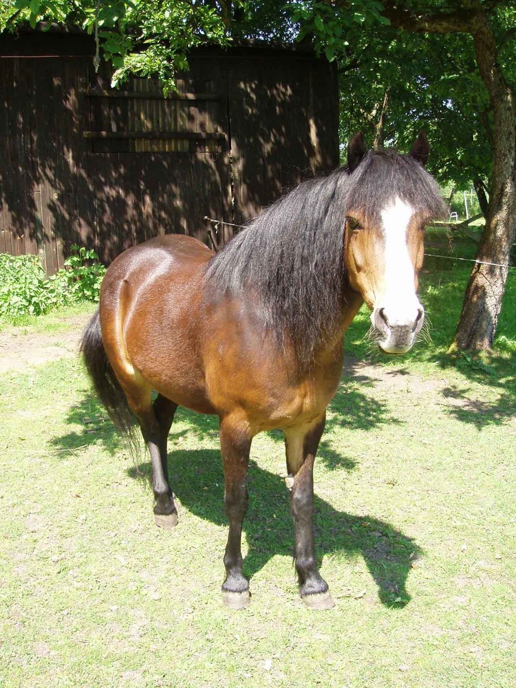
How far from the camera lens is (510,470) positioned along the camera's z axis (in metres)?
4.80

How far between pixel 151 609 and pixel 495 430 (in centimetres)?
371

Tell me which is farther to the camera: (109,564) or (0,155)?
(0,155)

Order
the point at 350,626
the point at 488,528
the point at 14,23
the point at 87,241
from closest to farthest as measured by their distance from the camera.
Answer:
the point at 350,626, the point at 488,528, the point at 14,23, the point at 87,241

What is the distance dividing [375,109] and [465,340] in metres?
9.70

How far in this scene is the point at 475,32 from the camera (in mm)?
6812

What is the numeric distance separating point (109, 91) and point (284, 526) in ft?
25.6

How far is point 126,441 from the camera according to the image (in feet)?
15.3

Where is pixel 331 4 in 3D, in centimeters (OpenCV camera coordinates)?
(82, -378, 675)

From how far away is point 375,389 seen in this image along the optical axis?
268 inches

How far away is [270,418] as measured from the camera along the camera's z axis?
2.94m

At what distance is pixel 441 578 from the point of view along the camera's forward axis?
11.4 ft

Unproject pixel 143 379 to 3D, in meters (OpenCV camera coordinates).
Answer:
(-0.76, 0.24, 4.02)

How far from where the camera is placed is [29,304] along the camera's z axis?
30.1 ft

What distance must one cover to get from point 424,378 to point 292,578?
406 centimetres

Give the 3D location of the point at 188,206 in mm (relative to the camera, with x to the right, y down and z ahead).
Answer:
(-1168, -2319, 10234)

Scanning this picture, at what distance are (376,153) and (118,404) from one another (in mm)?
2916

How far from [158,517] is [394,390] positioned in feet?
11.6

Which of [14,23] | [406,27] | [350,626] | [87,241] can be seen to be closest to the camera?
[350,626]

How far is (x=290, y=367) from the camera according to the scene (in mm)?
2855

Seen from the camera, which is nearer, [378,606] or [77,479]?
[378,606]

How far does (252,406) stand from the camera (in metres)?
2.93

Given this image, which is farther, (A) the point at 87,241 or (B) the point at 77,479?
(A) the point at 87,241
